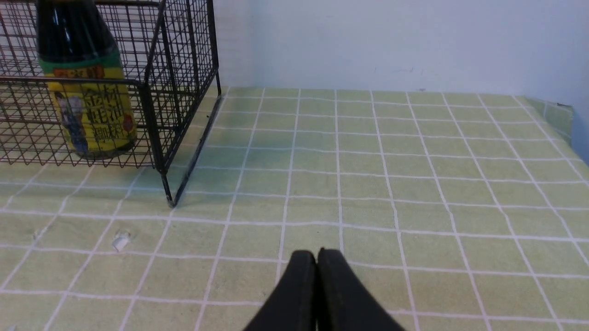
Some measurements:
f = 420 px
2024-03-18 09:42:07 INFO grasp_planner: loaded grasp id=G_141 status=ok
> Need depth of the point at pixel 84,87 from the camera. Round it. Say it as you would aloud.
thirty-two centimetres
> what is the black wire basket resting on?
a tiled surface
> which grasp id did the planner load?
the planner loaded grasp id G_141.
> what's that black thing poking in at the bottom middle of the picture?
it looks like the tip of the robot's gripper.
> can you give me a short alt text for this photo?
gripper view of a tiled surface and wire basket
